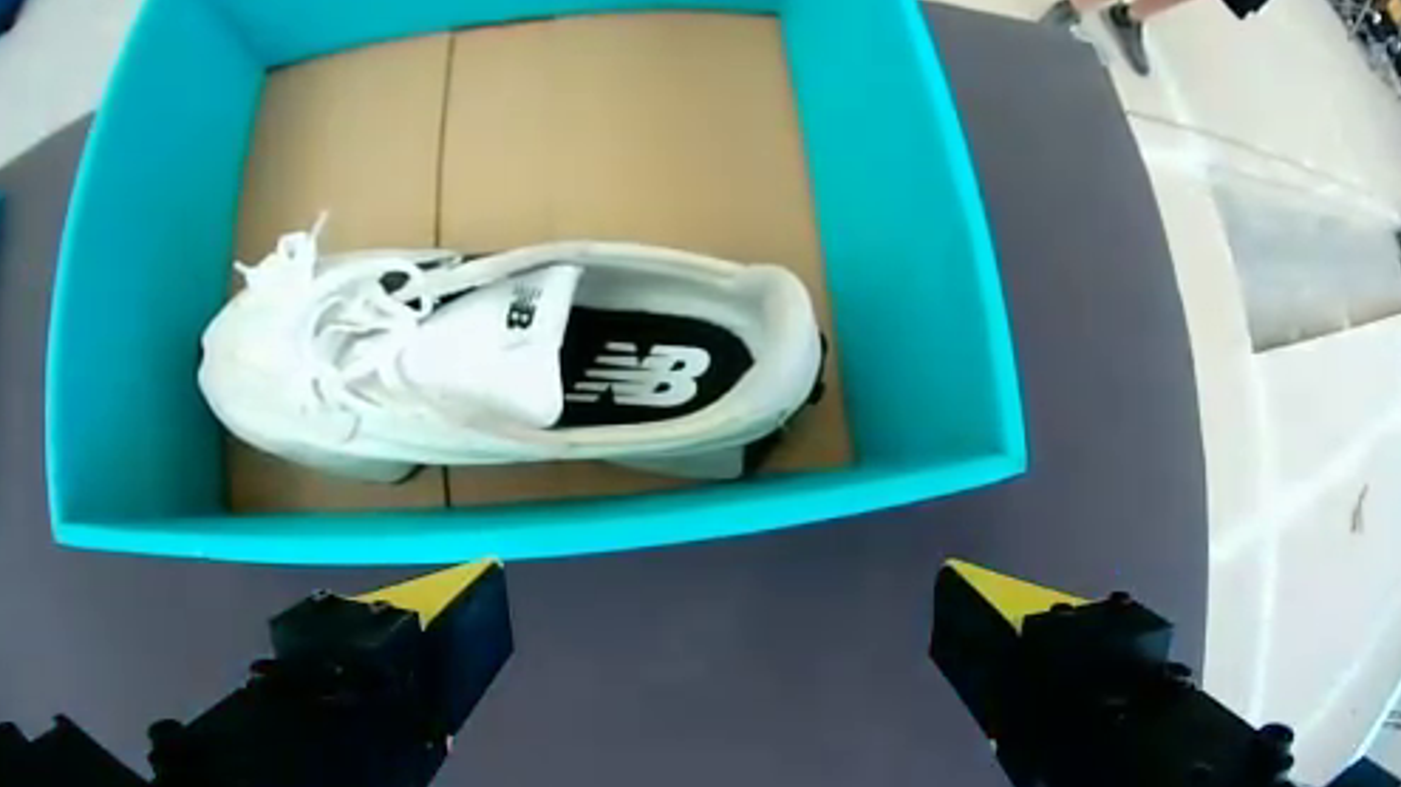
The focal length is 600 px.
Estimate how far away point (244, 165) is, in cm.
27.2
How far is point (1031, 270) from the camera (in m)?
0.354
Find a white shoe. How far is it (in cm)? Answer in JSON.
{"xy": [516, 366], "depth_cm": 18.3}
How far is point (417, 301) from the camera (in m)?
0.205
